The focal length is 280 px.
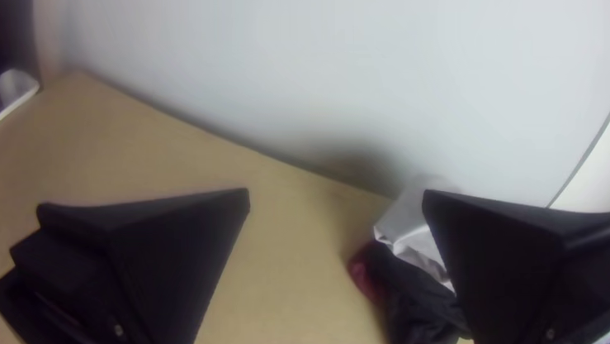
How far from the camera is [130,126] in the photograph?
0.570 metres

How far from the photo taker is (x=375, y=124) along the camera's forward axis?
61.8 cm

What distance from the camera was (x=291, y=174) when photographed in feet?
1.901

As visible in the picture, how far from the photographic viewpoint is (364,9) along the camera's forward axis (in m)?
0.468

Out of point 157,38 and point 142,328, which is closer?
point 142,328

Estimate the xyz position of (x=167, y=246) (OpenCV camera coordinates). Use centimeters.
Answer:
(-3.5, 2.0, 6.4)

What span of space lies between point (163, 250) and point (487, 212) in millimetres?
84

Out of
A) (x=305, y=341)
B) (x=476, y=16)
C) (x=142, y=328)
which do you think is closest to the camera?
(x=142, y=328)

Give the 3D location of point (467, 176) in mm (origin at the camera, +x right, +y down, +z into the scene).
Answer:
(403, 24, 628)

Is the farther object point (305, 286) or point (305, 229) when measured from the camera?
point (305, 229)

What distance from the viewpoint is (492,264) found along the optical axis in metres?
0.062

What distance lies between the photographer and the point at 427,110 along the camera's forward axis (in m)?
0.559

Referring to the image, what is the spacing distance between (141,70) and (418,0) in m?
0.783

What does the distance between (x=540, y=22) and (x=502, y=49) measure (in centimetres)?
10.8

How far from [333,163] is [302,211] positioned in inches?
9.35

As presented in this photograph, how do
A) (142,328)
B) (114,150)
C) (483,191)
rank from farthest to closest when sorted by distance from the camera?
(483,191)
(114,150)
(142,328)

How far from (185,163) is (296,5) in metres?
0.389

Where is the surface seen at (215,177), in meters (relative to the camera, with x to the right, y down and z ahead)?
(-0.174, 0.014, 0.530)

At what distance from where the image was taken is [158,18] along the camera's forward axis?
605mm

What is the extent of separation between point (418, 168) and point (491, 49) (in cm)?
33.2

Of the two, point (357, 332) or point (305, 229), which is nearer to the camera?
point (357, 332)

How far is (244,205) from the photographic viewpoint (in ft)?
0.360

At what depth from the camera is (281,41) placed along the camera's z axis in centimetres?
55.9
